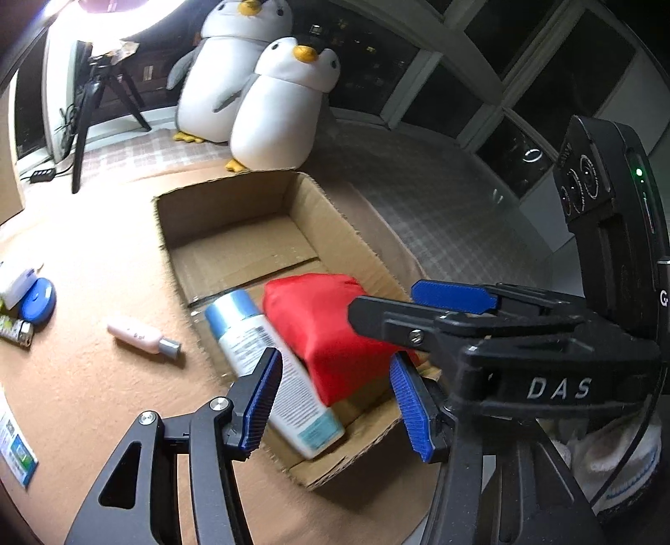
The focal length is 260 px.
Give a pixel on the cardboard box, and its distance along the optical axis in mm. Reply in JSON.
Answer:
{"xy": [235, 201], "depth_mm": 251}

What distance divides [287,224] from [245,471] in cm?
26.5

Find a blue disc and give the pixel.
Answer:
(39, 300)

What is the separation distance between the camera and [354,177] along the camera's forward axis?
44.5 cm

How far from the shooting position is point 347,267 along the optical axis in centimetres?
27.1

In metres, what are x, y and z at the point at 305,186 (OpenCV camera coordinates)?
(-0.035, -0.111, 0.277)

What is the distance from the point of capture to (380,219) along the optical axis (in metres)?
0.394

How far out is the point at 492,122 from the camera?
1058 millimetres

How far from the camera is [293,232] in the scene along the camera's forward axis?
0.299 m

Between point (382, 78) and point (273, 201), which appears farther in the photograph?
point (382, 78)

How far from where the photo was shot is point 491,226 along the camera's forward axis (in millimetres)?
660

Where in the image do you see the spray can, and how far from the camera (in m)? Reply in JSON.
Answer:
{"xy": [292, 391], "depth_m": 0.173}

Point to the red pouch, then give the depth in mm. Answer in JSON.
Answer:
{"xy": [331, 327], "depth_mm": 189}

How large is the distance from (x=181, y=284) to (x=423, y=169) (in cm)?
66.0

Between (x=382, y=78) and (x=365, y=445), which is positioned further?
(x=382, y=78)

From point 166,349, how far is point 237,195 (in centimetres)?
16.8

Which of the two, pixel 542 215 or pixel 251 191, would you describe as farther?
pixel 542 215

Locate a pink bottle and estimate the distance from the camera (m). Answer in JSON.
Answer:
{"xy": [140, 336], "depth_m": 0.160}

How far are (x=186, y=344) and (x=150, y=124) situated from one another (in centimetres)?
42.6

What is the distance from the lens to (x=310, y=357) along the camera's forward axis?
0.554ft

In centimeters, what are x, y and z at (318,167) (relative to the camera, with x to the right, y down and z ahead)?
(-3.1, -20.2, 41.5)

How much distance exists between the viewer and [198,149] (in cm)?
33.2
